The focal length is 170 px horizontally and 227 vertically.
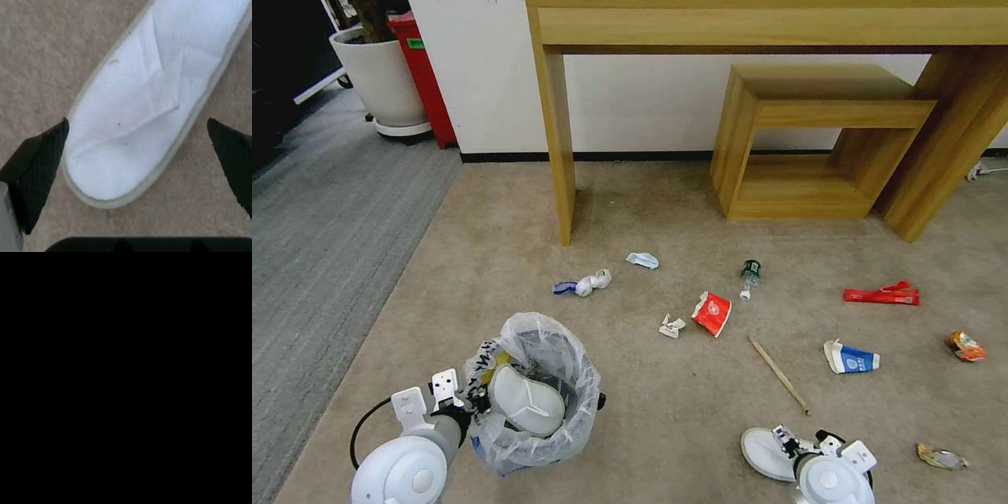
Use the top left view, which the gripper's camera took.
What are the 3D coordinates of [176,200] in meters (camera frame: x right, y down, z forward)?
(0.053, 0.057, 0.173)

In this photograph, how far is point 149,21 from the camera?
6.15 inches

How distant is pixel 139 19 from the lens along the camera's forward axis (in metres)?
0.161

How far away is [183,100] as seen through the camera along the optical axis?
6.56 inches

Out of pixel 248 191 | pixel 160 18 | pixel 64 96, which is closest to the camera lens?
pixel 248 191

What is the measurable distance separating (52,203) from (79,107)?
0.099 m

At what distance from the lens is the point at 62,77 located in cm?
20.1

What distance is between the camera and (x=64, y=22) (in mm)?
201

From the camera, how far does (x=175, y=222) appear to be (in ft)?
0.569

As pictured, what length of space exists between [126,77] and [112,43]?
0.047 meters

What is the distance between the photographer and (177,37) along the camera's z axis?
0.506 feet

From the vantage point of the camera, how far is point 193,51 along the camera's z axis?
0.157 m

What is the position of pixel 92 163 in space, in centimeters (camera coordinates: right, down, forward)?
(-3.5, 3.0, 17.8)

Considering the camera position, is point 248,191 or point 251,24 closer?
point 248,191

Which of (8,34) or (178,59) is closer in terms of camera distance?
(178,59)

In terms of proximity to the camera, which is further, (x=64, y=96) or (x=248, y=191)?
(x=64, y=96)

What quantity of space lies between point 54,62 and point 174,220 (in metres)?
0.193

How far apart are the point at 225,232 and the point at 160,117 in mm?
107

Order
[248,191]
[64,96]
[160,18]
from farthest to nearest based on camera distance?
[64,96]
[160,18]
[248,191]

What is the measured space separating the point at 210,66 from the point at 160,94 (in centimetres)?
5.4

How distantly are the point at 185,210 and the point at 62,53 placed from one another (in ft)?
0.629

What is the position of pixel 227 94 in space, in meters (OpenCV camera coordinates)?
(0.099, -0.023, 0.163)

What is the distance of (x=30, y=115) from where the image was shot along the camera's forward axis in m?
0.211
